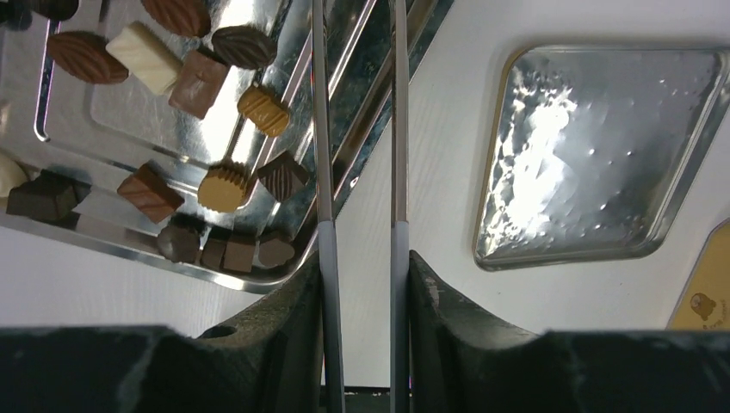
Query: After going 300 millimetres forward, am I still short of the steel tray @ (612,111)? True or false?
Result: false
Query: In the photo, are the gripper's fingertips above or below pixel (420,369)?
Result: above
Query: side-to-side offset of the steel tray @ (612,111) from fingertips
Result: 184 millimetres to the right
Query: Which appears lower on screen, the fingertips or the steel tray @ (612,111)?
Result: the fingertips
